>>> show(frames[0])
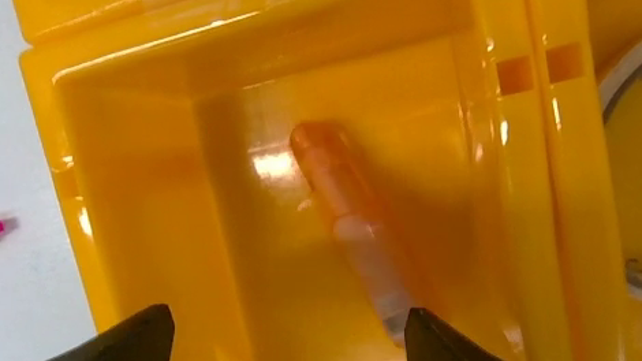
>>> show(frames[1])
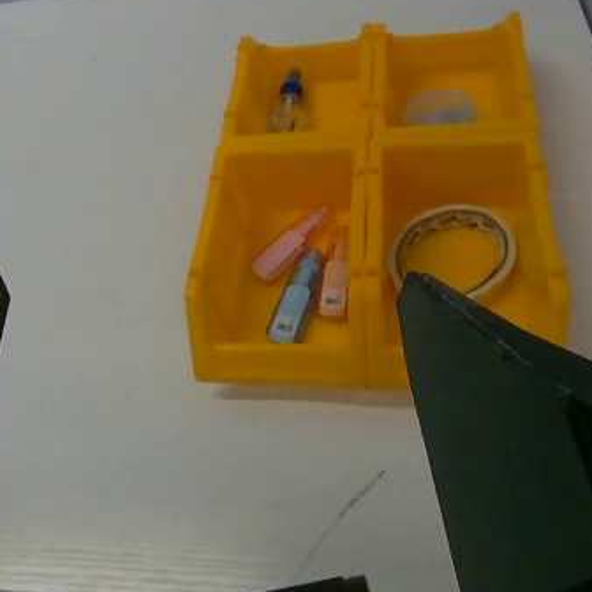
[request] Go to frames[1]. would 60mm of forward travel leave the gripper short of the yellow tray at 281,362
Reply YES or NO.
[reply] YES
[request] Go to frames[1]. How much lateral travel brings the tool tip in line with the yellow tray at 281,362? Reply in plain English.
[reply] To be in line with the yellow tray at 281,362, the fingertips should slide 43mm right.
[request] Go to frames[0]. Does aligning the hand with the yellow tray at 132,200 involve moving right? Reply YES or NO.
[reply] NO
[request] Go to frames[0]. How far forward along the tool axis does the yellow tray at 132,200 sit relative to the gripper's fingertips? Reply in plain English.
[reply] In the gripper's forward direction, the gap from the tips to the yellow tray at 132,200 measures 30mm.
